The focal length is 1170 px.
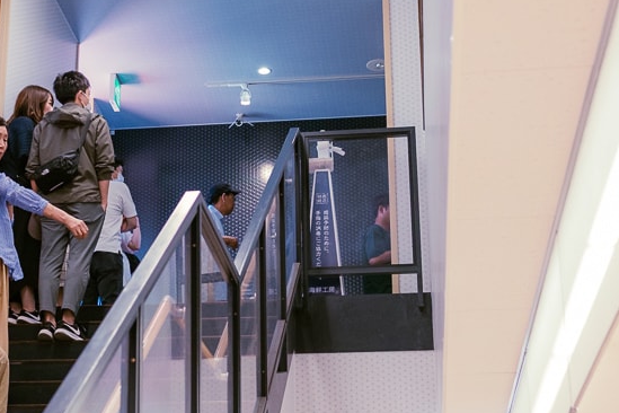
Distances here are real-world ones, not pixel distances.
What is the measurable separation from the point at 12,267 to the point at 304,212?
2214 millimetres

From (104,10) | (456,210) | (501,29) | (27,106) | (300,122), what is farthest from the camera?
(300,122)

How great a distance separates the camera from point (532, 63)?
9.31ft

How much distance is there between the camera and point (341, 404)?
21.9 feet

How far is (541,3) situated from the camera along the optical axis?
102 inches

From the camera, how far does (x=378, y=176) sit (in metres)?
6.96

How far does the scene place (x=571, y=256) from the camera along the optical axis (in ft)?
12.8

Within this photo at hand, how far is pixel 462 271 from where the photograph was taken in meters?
4.10

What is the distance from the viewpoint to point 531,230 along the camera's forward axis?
380cm

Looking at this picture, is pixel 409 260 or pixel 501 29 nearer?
pixel 501 29

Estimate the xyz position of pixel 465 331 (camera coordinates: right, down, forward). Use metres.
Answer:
(0.61, 0.50, 4.74)

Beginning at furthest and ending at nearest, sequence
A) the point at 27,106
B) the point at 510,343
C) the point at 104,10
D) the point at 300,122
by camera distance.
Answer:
the point at 300,122
the point at 104,10
the point at 27,106
the point at 510,343

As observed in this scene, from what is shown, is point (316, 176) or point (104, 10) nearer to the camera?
point (316, 176)

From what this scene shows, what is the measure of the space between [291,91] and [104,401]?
8540mm

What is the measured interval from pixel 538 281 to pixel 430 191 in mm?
543

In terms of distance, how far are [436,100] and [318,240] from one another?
3.28 metres

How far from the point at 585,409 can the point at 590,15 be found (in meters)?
3.59

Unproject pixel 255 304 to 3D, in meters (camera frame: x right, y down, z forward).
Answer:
(-0.24, 0.42, 5.08)

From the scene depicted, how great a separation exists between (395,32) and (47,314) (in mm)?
3600

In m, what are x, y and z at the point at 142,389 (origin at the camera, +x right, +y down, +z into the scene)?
(-0.44, 0.48, 3.03)

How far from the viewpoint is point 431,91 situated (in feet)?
12.8

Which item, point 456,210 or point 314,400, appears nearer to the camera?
point 456,210

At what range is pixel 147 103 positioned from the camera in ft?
36.6
